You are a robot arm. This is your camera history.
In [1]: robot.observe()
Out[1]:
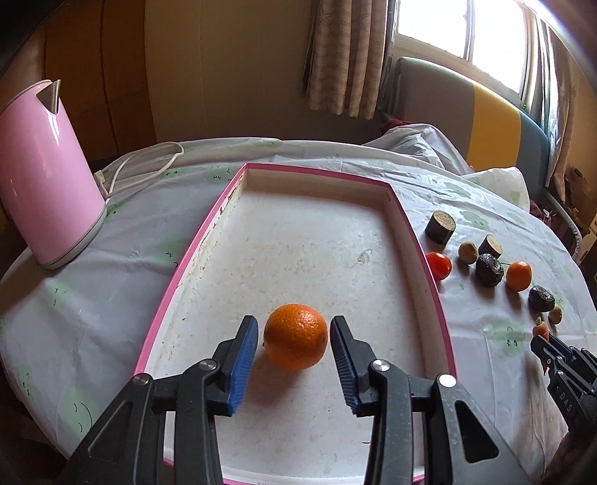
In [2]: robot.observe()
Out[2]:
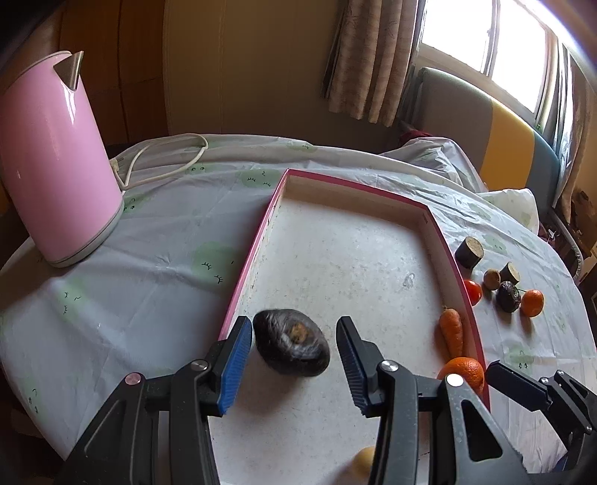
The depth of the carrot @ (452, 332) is 15.0 cm.
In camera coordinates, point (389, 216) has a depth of 26.4 cm.
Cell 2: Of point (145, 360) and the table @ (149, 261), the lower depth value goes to point (145, 360).
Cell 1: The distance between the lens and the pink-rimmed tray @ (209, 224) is 19.0 cm.
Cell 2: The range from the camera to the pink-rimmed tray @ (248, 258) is 15.7 cm.
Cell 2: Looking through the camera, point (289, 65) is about 85.2 cm away.
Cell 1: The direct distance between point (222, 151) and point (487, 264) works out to 41.2 cm.
